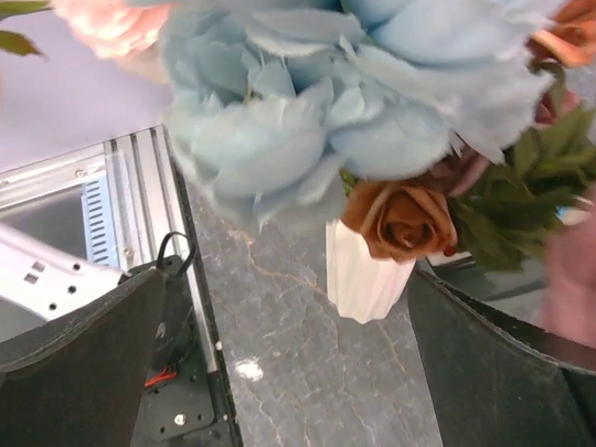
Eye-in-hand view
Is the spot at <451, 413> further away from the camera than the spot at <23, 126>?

no

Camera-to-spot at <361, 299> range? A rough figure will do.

approximately 17in

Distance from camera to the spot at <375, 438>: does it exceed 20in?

no

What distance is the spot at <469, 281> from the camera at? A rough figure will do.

approximately 18in

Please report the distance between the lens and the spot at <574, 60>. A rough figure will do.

approximately 8in

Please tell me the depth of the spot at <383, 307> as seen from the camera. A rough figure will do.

approximately 18in

